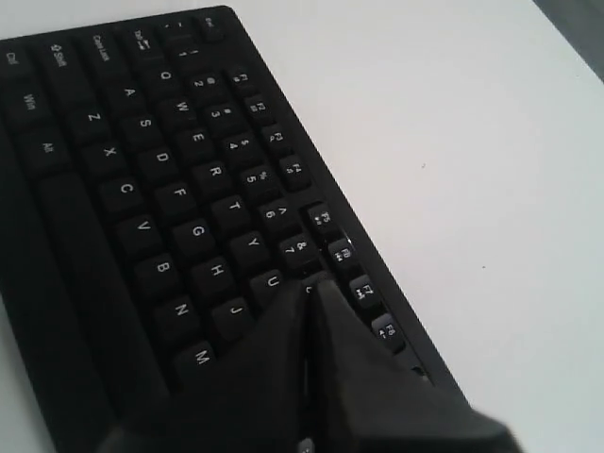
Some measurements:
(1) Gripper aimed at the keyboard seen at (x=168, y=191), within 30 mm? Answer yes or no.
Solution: no
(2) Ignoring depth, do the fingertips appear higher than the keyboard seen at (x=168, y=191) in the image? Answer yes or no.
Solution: No.
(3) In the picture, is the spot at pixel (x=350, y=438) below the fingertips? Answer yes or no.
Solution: Yes.
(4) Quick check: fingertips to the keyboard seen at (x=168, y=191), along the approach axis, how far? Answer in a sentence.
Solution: Along the tool axis, the keyboard seen at (x=168, y=191) sits beyond the tool tip by 8.7 cm.
